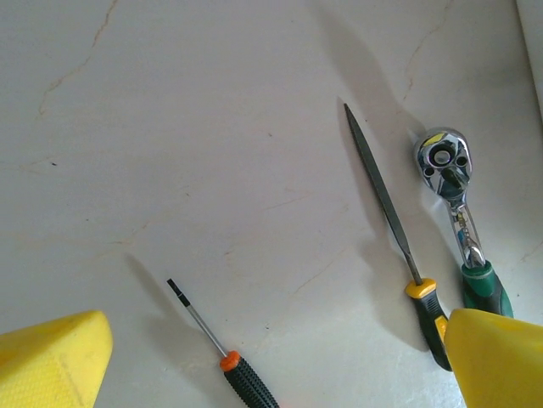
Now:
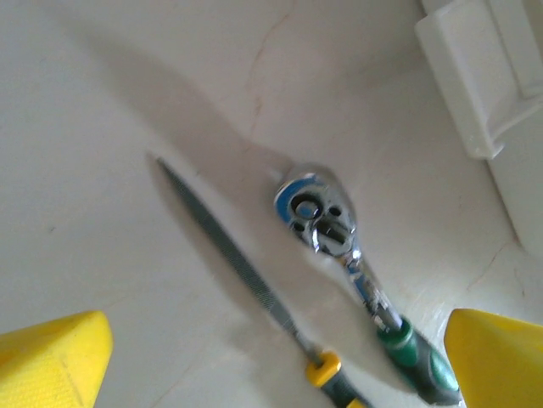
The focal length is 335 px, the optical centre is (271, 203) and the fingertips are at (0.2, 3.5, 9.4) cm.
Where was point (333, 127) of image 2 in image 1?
[454, 110]
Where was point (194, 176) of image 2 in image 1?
[364, 122]
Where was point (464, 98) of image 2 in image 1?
out of view
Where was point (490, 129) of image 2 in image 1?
out of view
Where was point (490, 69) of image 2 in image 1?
out of view
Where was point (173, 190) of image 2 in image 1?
[349, 129]
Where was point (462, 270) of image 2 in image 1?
[520, 244]
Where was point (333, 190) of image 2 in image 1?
[464, 145]
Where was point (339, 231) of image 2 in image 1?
[458, 178]
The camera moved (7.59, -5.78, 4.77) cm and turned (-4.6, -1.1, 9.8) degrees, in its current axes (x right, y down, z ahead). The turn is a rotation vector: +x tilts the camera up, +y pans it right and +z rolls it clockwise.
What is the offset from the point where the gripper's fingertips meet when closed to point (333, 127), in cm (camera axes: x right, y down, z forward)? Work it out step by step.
Same point in image 1: (454, 110)
Lens distortion: small
Corrected for the turn = (454, 110) rotated by (4.6, 1.1, -9.8) degrees = (446, 47)
Disparity in x = 446 - 333 = 113 px
Pixels from centre = 446 - 271 = 175 px
Depth = (focal length · move right - pixels from centre · move ahead) / disparity = (335 · 7.59 - 175 · 4.77) / 113 = (2542.65 - 834.75) / 113 = 1707.9 / 113 = 15.1 cm
Right of the camera = (x - centre x) · depth / focal length = (333 - 271) · 15.1 / 335 = 2.8 cm
Down from the camera = (y - centre y) · depth / focal length = (127 - 203) · 15.1 / 335 = -3.4 cm
Offset = (right, down, depth) - fingertips = (2.8, -3.4, 15.1) - (0.2, 3.5, 9.4) = (2.6, -6.9, 5.7) cm
Would closing now pinch that exact spot? no
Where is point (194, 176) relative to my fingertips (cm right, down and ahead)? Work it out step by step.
Same point in image 1: (364, 122)
Lens distortion: small
Corrected for the turn = (364, 122) rotated by (4.6, 1.1, -9.8) degrees = (355, 77)
Disparity in x = 355 - 194 = 161 px
Pixels from centre = 355 - 271 = 84 px
Depth = (focal length · move right - pixels from centre · move ahead) / disparity = (335 · 7.59 - 84 · 4.77) / 161 = (2542.65 - 400.68) / 161 = 2141.97 / 161 = 13.3 cm
Right of the camera = (x - centre x) · depth / focal length = (194 - 271) · 13.3 / 335 = -3.1 cm
Down from the camera = (y - centre y) · depth / focal length = (176 - 203) · 13.3 / 335 = -1.1 cm
Offset = (right, down, depth) - fingertips = (-3.1, -1.1, 13.3) - (0.2, 3.5, 9.4) = (-3.3, -4.6, 3.9) cm
Would closing now pinch that exact spot? no
